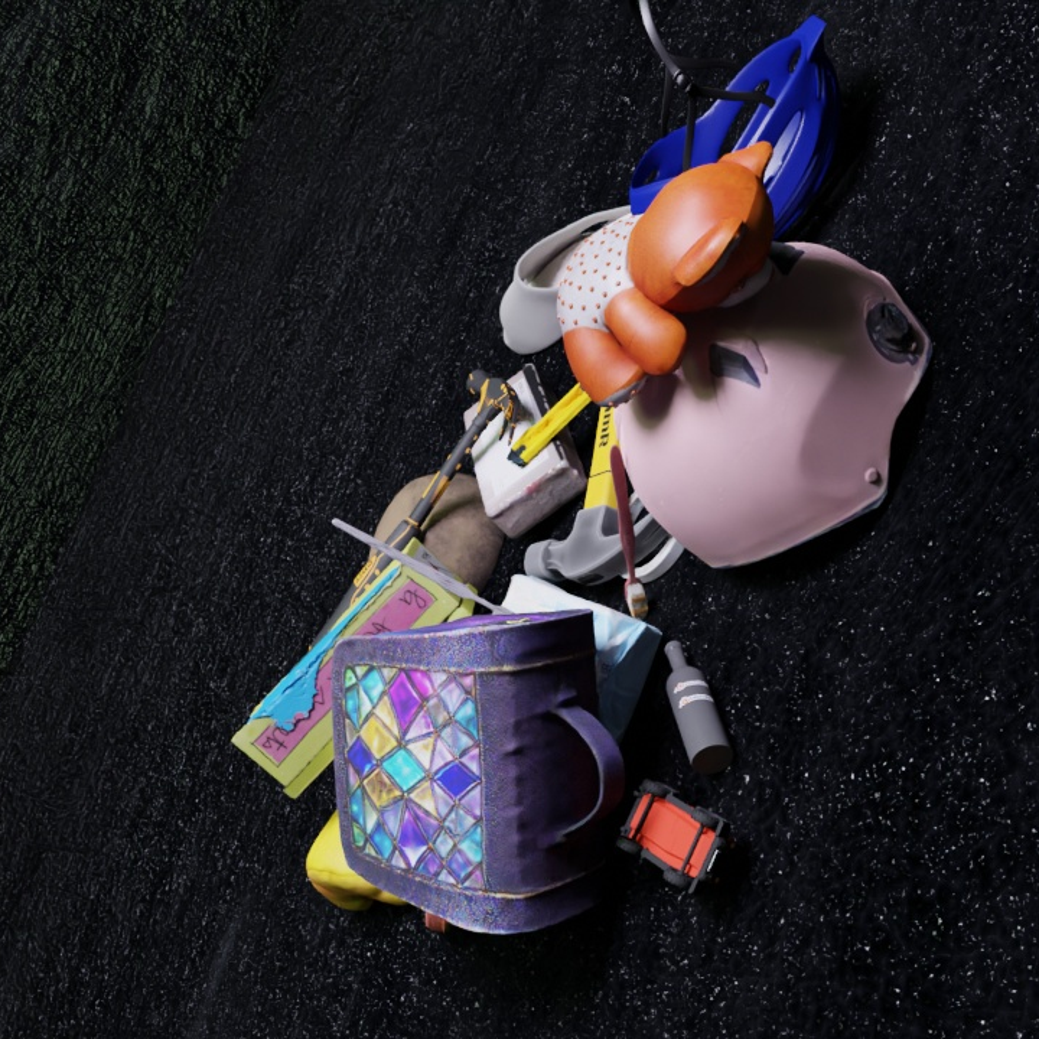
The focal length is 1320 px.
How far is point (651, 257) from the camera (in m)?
0.818
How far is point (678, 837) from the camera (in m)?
0.854
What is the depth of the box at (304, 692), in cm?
115.6
